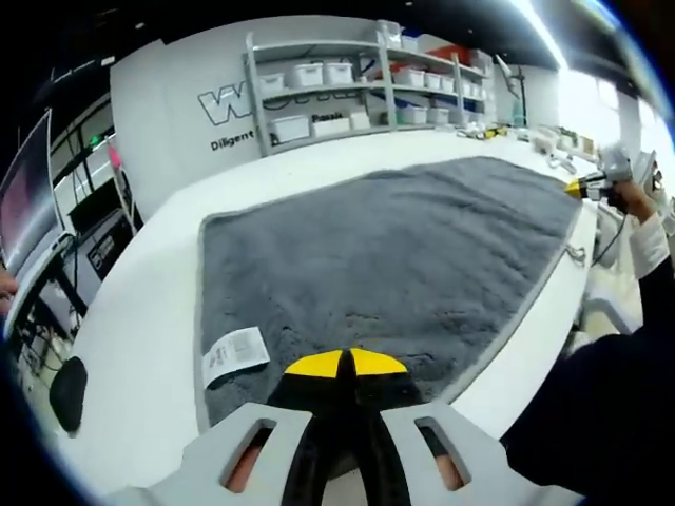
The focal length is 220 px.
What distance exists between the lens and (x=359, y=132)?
2.387m

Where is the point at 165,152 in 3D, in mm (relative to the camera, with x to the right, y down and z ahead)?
(-1952, -1105, 1714)

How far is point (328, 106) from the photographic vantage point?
8.101 feet

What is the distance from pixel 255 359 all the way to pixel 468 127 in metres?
1.307

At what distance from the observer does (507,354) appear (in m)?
0.099

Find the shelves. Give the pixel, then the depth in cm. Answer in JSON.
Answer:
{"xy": [369, 84], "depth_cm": 194.1}

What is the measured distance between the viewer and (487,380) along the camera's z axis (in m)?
0.091

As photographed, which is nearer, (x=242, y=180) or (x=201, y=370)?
(x=201, y=370)

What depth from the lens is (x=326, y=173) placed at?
1.596ft

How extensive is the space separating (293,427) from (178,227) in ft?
1.569

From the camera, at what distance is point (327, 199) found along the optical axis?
328mm

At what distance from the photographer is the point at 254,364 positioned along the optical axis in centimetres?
11.8

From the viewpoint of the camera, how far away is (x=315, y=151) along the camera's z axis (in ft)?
2.775

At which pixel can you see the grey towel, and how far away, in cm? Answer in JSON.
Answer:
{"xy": [390, 253], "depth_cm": 20.1}

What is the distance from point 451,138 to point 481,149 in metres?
0.306

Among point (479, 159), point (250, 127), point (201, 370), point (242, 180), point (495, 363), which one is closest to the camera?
point (495, 363)

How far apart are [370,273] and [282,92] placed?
2.208 meters

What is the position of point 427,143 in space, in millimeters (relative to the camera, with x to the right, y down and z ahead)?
(335, -419, 749)

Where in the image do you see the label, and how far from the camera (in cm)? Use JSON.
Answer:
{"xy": [233, 355], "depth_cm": 12.4}

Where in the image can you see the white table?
(138, 317)

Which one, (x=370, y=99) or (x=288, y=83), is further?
(x=370, y=99)
